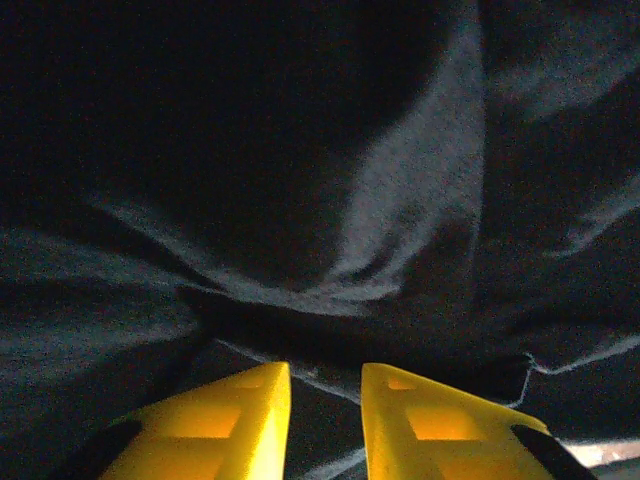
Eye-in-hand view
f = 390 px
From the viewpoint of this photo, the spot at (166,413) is 6.6 centimeters away.
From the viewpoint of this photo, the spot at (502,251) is 11.6 centimeters away.
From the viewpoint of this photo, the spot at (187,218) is 7.5 centimeters away.
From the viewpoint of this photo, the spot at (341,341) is 10.7 centimeters away.
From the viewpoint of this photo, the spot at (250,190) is 7.5 centimeters away.
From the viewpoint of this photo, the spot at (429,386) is 7.6 centimeters away.
